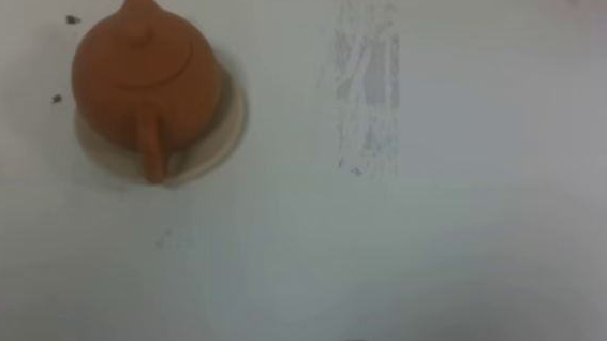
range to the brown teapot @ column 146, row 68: 36.3 centimeters
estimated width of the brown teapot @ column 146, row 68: 8.7 centimeters
